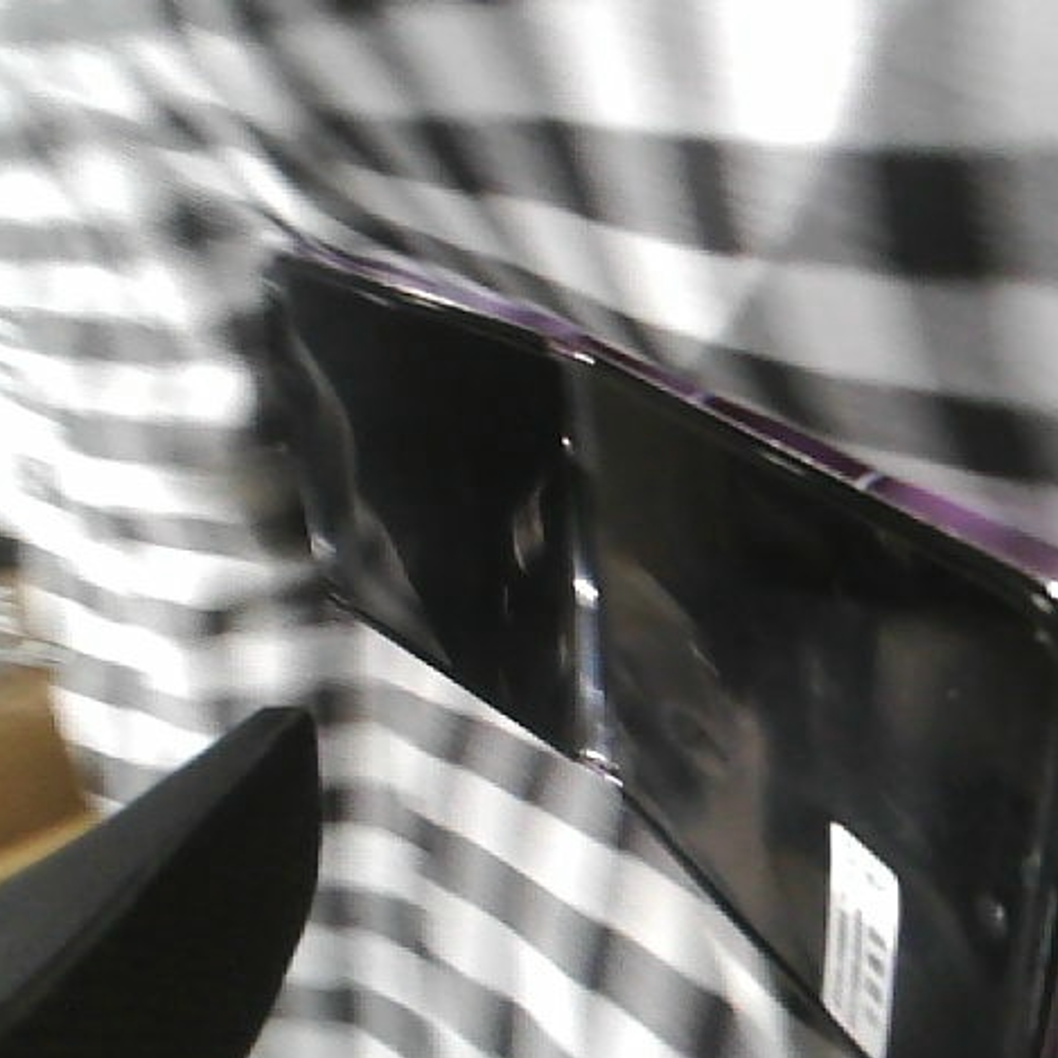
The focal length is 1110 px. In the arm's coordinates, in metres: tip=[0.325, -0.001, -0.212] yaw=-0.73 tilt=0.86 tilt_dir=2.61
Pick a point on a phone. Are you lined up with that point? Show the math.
Phone: pixel (702, 680)
Spot straight below the gripper: (734, 753)
Gap right in the image ≈ -0.006 m
Gap up in the image ≈ 0.007 m
Image right, in the arm's axes = (cos(yaw), sin(yaw)) = (cos(-0.73), sin(-0.73)) = (0.745, -0.667)
Image up, in the arm's axes = (-sin(yaw), cos(yaw)) = (0.667, 0.745)
Move = gap right × image right + gap up × image up = -0.006 × (0.745, -0.667) + 0.007 × (0.667, 0.745) = (0.000, 0.009) m
New position = tip + move = (0.325, -0.001) + (0.000, 0.009) = (0.325, 0.008) m
Length of the move = √(0.000² + 0.009²) = 0.009 m
Lined up (within 0.02 m)? 0.009 < 0.02, so yes
